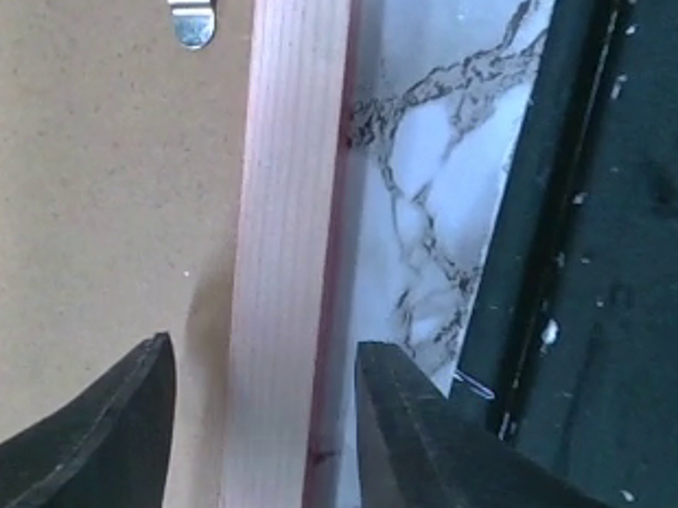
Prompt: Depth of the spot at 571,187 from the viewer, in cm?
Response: Its depth is about 16.0 centimetres.

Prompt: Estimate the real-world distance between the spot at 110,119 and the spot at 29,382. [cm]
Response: Close to 5.5 centimetres.

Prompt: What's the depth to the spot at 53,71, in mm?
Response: About 154 millimetres.

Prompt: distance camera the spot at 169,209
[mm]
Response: Looks like 157 millimetres.

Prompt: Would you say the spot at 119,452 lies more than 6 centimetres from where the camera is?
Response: Yes

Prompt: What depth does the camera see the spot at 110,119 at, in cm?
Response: It's about 15.5 centimetres away.

